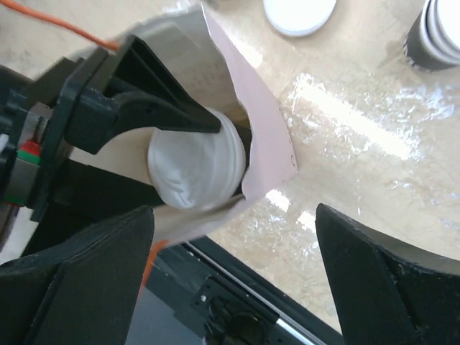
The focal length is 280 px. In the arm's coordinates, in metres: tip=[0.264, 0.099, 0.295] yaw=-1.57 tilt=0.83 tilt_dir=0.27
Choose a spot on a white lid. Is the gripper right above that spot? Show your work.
White lid: at (292, 17)
Going straight down, the gripper lands at: (286, 173)
Gap right in the image ≈ 0.008 m
Gap up in the image ≈ 0.207 m
Image right, in the arm's axes = (cos(yaw), sin(yaw)) = (cos(-1.57), sin(-1.57)) = (0.001, -1.000)
Image up, in the arm's axes = (-sin(yaw), cos(yaw)) = (1.000, 0.001)
Move = gap right * image right + gap up * image up = 0.008 * (0.001, -1.000) + 0.207 * (1.000, 0.001) = (0.207, -0.008) m
Target = tip + move = (0.264, 0.099) + (0.207, -0.008) = (0.471, 0.091) m
Length of the move = sqrt(0.207^2 + (-0.008)^2) = 0.207 m
Lined up (within 0.02 m)? 0.207 >= 0.02, so no
